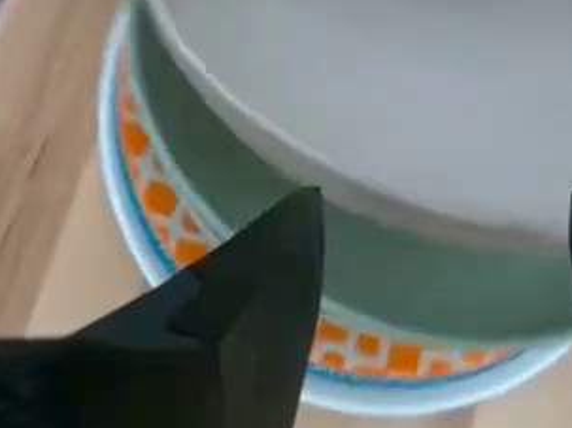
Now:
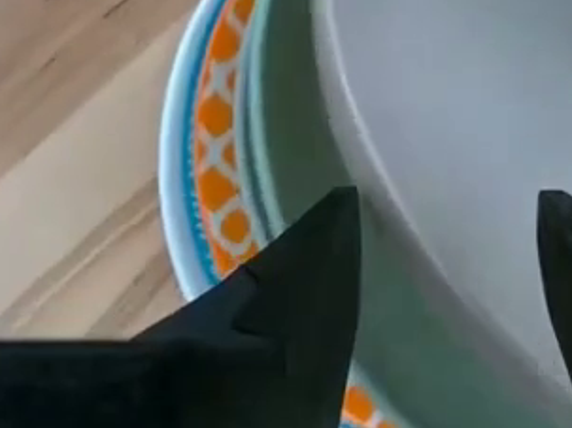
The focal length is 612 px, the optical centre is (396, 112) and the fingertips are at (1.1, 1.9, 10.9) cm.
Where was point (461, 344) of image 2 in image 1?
[440, 239]
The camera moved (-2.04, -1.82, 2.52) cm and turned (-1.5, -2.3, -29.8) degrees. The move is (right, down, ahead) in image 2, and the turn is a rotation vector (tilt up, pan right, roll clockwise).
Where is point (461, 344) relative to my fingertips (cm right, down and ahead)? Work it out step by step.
Match in image 1: (440, 239)
Lens distortion: small
With the camera's turn undone = (440, 239) rotated by (1.5, 2.3, 29.8) degrees = (399, 235)
Shift in y = 235 - 344 = -109 px
Pixels from centre = 235 - 112 = 123 px
Depth = (focal length * move down - pixels from centre * move ahead) / shift = (612 * (-1.82) - 123 * 2.52) / (-109) = (-1113.84 - 309.96) / (-109) = -1423.8 / (-109) = 13.1 cm
Right of the camera = (x - centre x) * depth / focal length = (461 - 396) * 13.1 / 612 = 1.4 cm
Down from the camera = (y - centre y) * depth / focal length = (344 - 112) * 13.1 / 612 = 5.0 cm
From the fingertips = (right, down, depth) - fingertips = (1.4, 5.0, 13.1) - (1.1, 1.9, 10.9) = (0.3, 3.1, 2.2) cm
Between the fingers? no
